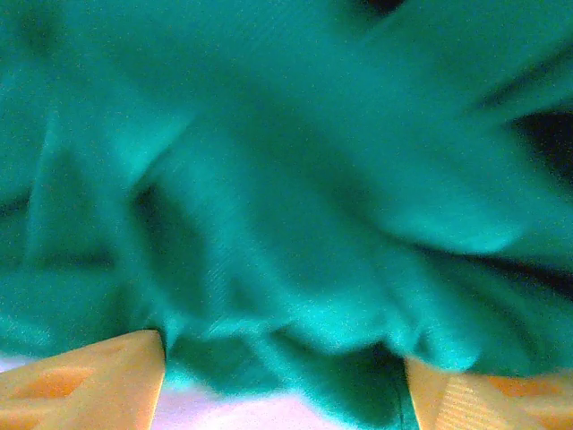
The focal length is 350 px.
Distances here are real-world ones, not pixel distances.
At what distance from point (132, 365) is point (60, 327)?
25 mm

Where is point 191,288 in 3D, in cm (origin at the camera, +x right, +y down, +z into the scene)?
(-2.0, 1.6, 7.7)

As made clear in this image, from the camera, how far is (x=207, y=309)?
76mm

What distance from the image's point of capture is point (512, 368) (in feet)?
0.202

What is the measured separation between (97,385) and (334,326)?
45 mm

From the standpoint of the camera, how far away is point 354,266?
6.5 cm

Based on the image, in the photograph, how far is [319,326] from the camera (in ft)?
0.223

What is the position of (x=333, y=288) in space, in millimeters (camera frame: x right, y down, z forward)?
(10, 13, 66)

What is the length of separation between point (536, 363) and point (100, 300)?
9.3 cm

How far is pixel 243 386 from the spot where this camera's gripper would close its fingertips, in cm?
1.4

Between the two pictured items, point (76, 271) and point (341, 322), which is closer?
point (341, 322)

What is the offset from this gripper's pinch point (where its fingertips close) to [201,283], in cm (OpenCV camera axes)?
(-1.8, -2.1, -1.7)

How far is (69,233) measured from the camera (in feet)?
0.282

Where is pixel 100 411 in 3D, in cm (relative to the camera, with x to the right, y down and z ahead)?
(-3.3, 3.6, 6.3)

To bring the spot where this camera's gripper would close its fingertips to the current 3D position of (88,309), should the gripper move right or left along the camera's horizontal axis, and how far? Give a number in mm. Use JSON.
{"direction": "left", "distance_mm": 48}

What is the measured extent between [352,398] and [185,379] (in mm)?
40

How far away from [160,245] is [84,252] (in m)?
0.023

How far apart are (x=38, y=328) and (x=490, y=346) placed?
0.101 meters

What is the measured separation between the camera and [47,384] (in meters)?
0.069

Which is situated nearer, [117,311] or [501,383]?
[501,383]

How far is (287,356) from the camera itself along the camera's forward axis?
0.257 ft

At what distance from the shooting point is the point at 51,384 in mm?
70

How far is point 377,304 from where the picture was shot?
6.6 cm

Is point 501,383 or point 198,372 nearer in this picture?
point 501,383
